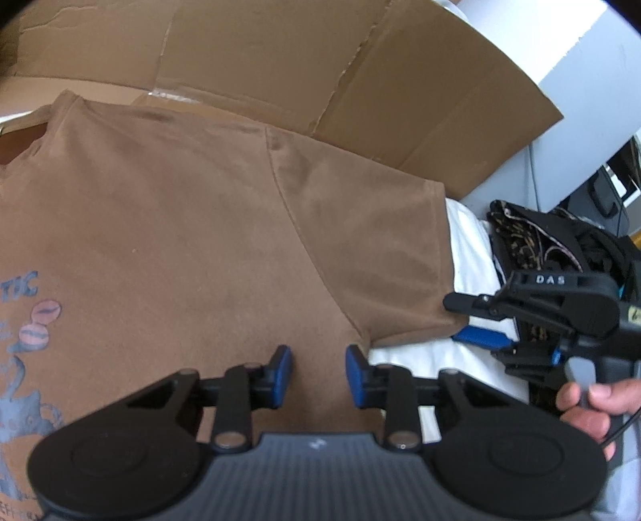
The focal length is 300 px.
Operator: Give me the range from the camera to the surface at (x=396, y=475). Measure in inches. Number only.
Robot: 1.9
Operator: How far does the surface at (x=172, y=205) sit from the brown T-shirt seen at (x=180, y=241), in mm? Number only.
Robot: 27
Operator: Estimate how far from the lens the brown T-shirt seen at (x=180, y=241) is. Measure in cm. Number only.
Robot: 15.2
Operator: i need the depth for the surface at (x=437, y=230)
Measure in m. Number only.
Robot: 0.272
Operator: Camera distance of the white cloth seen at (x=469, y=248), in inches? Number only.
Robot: 11.2
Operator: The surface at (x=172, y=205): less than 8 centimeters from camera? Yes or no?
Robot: No.
